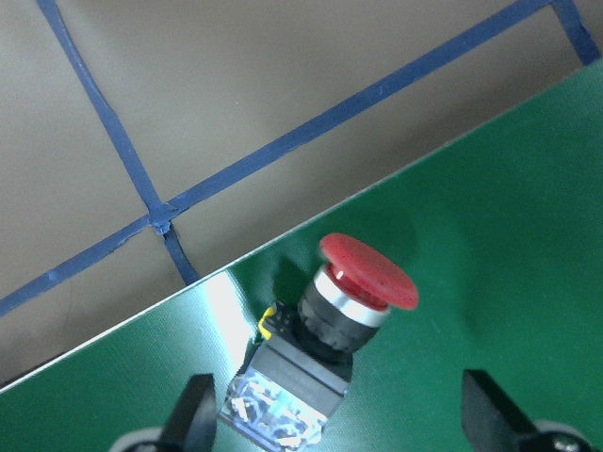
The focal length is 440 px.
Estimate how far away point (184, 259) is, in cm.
25.9
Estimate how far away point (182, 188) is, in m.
0.256
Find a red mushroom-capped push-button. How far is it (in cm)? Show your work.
Location: (371, 280)
Opposite edges: (320, 245), (413, 307)
Apparent span = sqrt((413 - 320)^2 + (307 - 245)^2) = 112 px
Actual span: about 3.9 cm
Depth = focal length * actual span / apparent span = 440 * 3.9 / 112 = 15.3 cm
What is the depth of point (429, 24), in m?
0.231
